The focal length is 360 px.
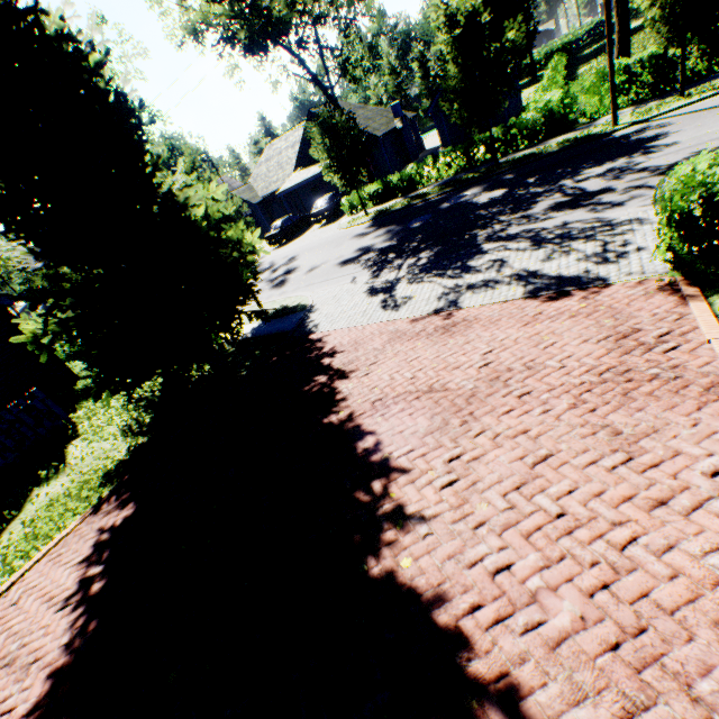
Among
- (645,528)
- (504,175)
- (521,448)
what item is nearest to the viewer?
(645,528)

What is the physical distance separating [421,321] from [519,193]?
336 inches

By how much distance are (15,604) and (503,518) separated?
7.40 meters

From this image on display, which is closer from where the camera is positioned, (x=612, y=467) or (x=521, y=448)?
(x=612, y=467)

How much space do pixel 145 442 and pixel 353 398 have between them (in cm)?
600

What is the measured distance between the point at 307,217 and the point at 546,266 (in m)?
26.0

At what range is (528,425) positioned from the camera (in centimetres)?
471

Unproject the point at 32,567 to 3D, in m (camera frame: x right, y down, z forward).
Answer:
(-5.68, 3.62, 6.24)

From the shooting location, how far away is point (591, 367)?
521cm

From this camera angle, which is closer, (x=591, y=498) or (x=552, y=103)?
(x=591, y=498)

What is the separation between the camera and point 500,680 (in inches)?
104

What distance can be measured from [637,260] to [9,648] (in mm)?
12128

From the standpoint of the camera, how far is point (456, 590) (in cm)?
329

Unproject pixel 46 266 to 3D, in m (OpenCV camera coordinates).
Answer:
(-7.51, -2.22, 8.62)

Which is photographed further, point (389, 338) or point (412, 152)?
point (412, 152)

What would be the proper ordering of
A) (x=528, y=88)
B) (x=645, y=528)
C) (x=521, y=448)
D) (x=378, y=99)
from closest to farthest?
(x=645, y=528) → (x=521, y=448) → (x=528, y=88) → (x=378, y=99)

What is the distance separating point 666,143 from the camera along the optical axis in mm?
11523

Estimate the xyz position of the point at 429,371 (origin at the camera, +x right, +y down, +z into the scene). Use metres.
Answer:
(1.34, 0.22, 6.84)

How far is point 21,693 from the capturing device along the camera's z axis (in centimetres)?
416

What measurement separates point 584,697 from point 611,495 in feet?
5.64

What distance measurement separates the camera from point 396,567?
12.1 feet

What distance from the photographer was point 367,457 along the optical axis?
17.6 ft

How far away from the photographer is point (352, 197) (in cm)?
2517
